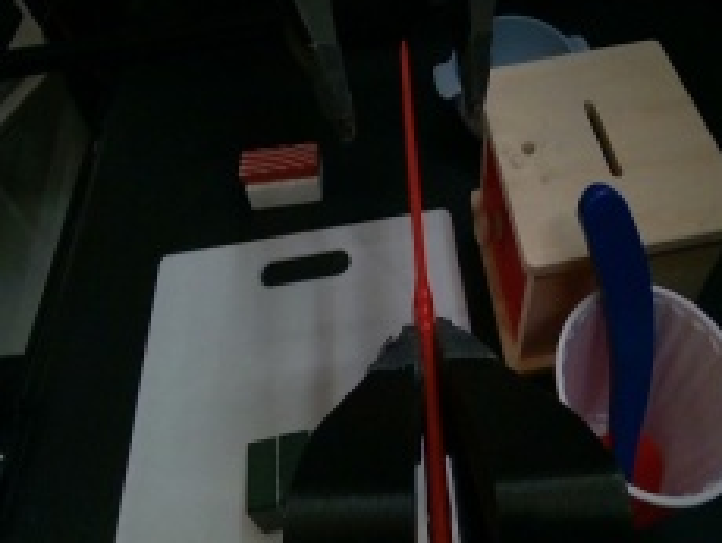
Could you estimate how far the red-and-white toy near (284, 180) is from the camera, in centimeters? 46.7 centimeters
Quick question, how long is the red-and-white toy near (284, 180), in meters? 0.077 meters
